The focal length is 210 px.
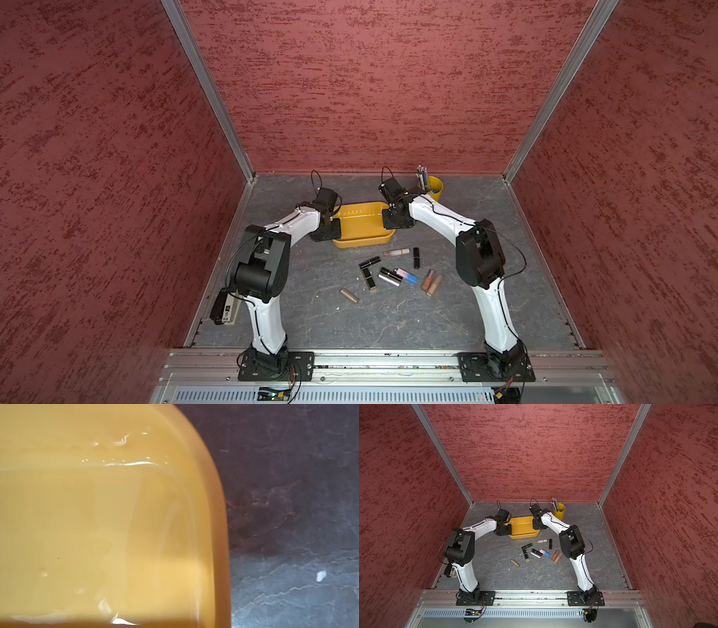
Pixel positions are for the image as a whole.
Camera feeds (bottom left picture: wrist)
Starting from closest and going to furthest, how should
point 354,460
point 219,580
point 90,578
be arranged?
point 219,580, point 354,460, point 90,578

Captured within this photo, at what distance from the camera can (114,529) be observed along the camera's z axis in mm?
146

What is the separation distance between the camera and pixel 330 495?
0.400 feet

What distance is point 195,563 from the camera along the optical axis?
0.136m

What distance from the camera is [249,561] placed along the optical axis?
133 millimetres

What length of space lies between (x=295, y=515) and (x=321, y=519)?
0.017 m

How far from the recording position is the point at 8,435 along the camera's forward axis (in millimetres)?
122

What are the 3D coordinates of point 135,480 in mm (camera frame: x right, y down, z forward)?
(-26, -21, 142)

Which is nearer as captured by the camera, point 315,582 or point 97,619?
point 315,582

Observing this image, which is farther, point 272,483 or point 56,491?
point 56,491

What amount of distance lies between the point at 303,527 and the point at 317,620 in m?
0.059

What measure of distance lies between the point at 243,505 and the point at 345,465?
6.7 centimetres

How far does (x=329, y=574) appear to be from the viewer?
0.123 meters

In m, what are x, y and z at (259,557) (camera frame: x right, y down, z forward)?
(0.053, 0.026, 0.132)

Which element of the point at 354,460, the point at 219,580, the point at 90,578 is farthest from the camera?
the point at 90,578

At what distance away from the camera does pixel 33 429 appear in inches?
4.45

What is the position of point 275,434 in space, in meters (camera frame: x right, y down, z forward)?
(0.060, -0.047, 0.128)

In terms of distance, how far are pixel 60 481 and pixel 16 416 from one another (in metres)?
0.053

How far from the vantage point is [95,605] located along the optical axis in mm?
150

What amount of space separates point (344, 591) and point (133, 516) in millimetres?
146

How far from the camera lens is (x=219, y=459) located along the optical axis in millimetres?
135

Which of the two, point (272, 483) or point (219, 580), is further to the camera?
point (272, 483)

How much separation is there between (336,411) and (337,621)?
0.125m
